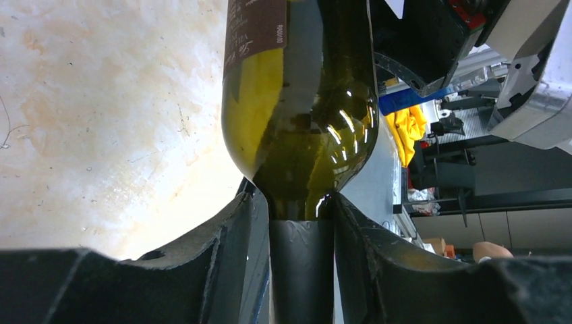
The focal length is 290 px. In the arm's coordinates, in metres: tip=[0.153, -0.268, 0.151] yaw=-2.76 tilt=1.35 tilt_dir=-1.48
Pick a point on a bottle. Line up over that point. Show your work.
Bottle: pixel (301, 116)
Where the gripper would land: (146, 223)
Gap right in the image ~ -0.036 m, after correcting for the viewing angle (in raw pixels, the point is right of the landing spot)
Gap up in the image ~ 0.022 m
Image right, in the arm's axes = (cos(yaw), sin(yaw)) = (cos(-2.76), sin(-2.76)) = (-0.928, -0.372)
Image up, in the arm's axes = (-sin(yaw), cos(yaw)) = (0.372, -0.928)
Move = gap right * image right + gap up * image up = -0.036 * (-0.928, -0.372) + 0.022 * (0.372, -0.928) = (0.042, -0.007) m
Target = tip + move = (0.153, -0.268) + (0.042, -0.007) = (0.195, -0.275) m
Length of the move = sqrt(0.042**2 + (-0.007)**2) = 0.043 m
Lined up before the move (within 0.02 m)? 0.043 >= 0.02, so no
